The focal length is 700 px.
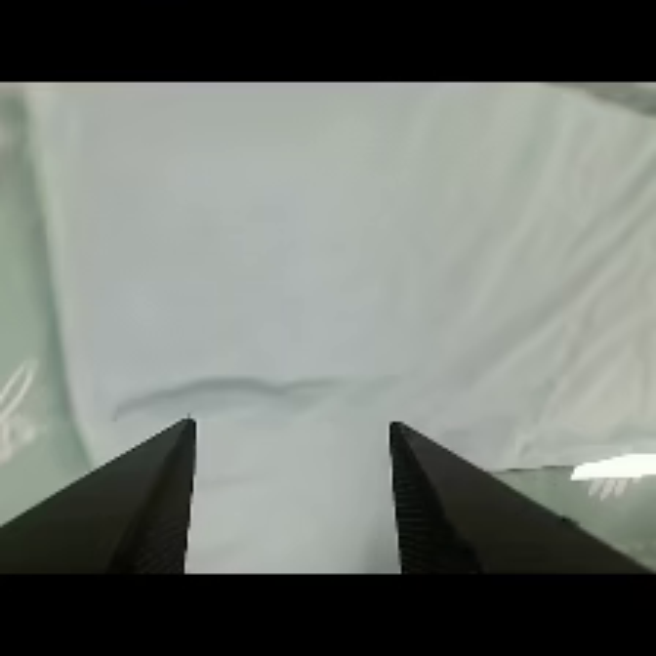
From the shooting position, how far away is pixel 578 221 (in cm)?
38.6

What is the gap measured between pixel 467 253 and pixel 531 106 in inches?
2.97

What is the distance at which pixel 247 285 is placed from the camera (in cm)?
29.6

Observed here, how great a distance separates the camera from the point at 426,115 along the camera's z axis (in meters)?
0.310

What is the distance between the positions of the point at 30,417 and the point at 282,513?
142 mm

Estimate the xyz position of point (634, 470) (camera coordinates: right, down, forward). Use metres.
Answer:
(0.248, 0.099, 0.531)

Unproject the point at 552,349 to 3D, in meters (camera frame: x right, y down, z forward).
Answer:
(0.147, 0.006, 0.419)

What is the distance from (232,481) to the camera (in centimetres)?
33.2

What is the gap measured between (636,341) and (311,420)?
24.7 cm

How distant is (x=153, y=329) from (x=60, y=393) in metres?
0.043

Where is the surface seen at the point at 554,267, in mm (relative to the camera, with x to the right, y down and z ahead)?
(138, -40, 391)

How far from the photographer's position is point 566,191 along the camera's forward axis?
0.372 meters

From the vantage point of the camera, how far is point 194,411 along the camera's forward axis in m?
0.306

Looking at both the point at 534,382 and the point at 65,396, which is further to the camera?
the point at 534,382

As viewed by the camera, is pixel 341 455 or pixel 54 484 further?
pixel 341 455

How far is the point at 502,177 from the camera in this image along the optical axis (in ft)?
1.133

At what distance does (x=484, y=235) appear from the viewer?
35.5 cm

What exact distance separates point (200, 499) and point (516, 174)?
0.220 metres

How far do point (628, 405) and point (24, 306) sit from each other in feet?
1.329

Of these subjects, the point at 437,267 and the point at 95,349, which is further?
the point at 437,267

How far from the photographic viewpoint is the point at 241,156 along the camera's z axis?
27.4 cm
